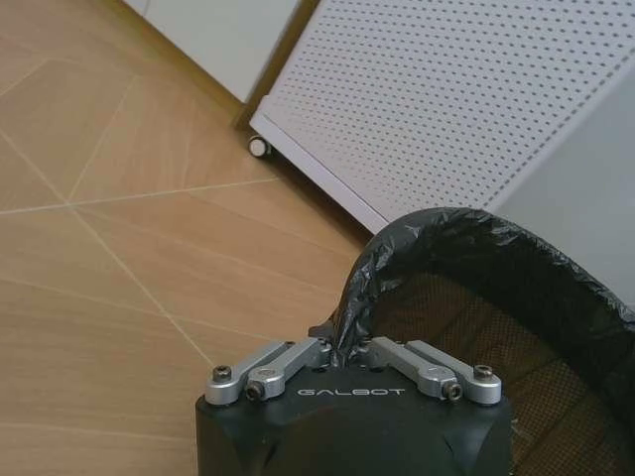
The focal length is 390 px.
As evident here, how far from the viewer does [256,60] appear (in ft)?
3.065

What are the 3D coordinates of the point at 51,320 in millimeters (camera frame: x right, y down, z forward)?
(-260, 74, 376)

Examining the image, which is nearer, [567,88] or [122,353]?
[122,353]

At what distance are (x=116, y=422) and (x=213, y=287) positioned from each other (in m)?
0.225

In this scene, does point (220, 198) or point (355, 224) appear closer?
point (220, 198)

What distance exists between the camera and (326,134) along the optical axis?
0.868 metres

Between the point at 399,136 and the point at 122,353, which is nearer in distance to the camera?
the point at 122,353

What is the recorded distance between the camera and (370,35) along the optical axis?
0.785 metres

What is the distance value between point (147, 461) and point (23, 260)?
0.808ft

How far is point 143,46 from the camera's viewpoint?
109.7cm

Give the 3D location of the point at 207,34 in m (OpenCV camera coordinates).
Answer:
(-0.280, -0.532, 0.978)

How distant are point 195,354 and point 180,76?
0.902m

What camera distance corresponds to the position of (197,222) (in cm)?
63.3

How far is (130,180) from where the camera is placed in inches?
24.11

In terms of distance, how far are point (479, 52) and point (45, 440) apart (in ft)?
2.696

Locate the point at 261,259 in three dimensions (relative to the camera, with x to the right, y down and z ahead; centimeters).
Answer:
(-9.6, 2.5, 65.9)

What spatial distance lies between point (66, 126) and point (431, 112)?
0.645 m

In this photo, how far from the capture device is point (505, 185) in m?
0.735

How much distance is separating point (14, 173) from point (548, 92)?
0.823 m

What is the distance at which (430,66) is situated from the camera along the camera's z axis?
2.452 ft

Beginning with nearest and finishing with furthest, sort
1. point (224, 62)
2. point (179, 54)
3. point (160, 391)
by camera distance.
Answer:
point (160, 391), point (224, 62), point (179, 54)

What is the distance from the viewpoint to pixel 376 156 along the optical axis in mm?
827

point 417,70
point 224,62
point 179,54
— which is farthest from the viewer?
point 179,54
